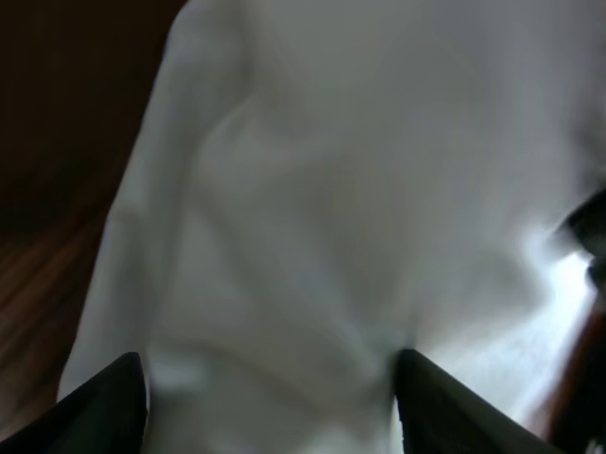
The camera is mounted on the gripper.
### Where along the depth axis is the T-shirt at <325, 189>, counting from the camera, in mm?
about 137 mm

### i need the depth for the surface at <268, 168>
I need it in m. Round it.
about 0.13 m

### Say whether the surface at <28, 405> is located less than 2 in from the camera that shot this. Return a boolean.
false

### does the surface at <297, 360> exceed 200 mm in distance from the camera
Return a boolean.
false

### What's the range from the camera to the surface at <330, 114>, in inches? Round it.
about 5 in

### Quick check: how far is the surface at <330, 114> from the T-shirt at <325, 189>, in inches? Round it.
about 1 in

